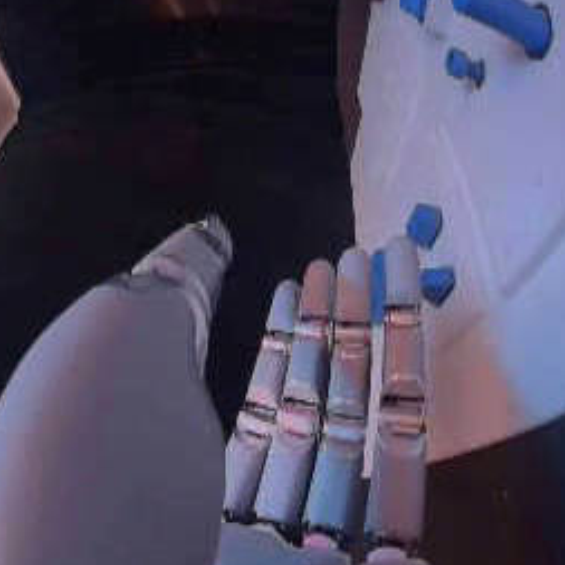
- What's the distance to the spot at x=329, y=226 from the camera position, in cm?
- The spot at x=329, y=226 lies at roughly 94.0 cm from the camera.
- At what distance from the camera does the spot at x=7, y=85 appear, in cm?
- The estimated depth of the spot at x=7, y=85 from the camera is 105.0 cm.
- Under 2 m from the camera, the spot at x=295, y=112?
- yes
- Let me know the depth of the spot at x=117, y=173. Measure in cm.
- Looking through the camera, the spot at x=117, y=173 is about 98.4 cm away.
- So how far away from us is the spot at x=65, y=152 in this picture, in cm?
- In camera coordinates, the spot at x=65, y=152 has a depth of 104.0 cm.
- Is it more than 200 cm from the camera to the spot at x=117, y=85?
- no
